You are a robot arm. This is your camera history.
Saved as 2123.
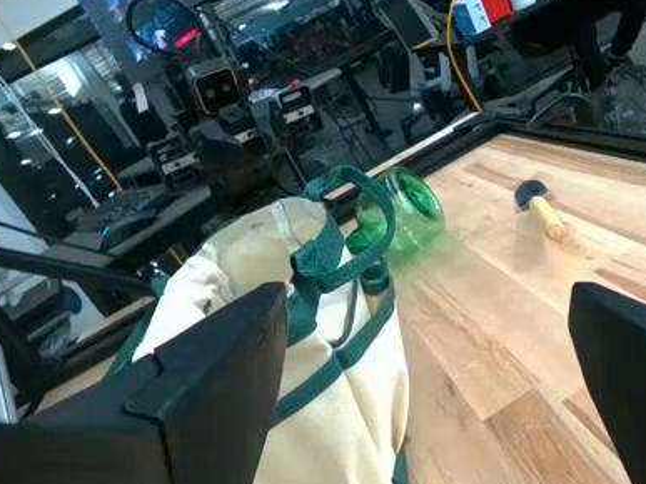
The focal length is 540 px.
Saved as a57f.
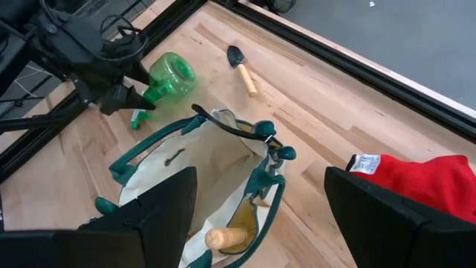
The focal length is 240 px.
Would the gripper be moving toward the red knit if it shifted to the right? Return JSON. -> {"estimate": true}
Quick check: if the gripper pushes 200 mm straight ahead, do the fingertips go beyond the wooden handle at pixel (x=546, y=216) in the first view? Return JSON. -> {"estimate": false}
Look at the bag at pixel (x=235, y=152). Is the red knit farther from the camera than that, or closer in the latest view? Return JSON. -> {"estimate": "closer"}
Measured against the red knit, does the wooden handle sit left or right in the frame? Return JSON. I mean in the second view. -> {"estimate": "left"}
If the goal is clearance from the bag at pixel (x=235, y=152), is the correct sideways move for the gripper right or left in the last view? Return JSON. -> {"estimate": "right"}
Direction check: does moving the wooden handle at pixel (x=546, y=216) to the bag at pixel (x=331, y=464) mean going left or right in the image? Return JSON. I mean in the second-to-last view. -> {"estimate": "left"}
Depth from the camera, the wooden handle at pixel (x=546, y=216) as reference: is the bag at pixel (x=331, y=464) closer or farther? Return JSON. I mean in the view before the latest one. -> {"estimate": "closer"}
